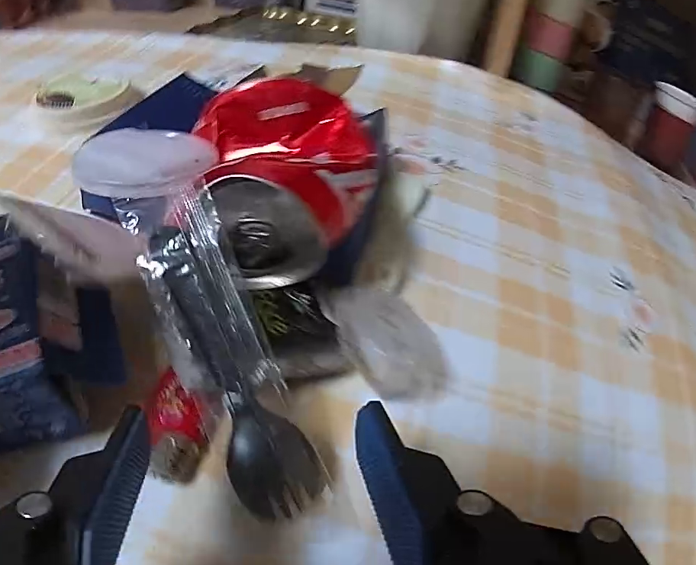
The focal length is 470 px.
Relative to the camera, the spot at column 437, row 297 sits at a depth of 23.0 centimeters.
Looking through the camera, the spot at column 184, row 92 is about 26.7 centimeters away.
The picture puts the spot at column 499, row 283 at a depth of 24.7 centimeters.
